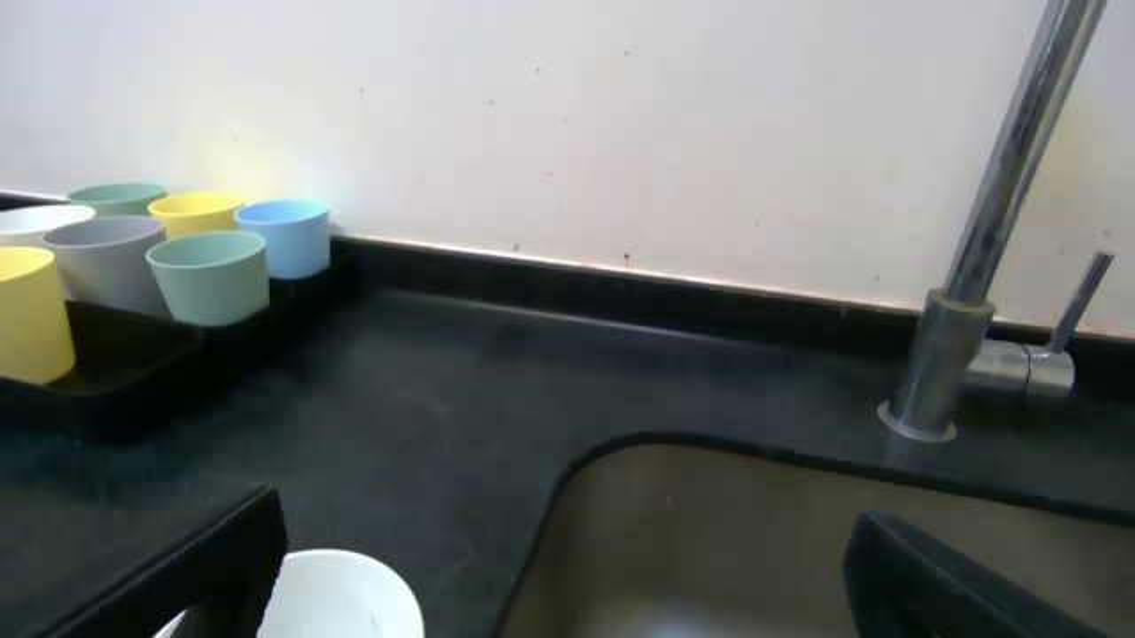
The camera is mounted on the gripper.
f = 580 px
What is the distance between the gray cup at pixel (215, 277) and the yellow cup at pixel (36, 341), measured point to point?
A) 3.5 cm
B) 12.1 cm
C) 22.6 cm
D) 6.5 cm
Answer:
B
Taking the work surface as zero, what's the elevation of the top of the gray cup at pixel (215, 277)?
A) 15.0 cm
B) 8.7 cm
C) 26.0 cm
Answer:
B
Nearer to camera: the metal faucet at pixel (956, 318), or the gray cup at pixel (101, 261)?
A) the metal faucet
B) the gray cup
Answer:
A
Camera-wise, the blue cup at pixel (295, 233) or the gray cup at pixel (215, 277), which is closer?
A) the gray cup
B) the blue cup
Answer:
A
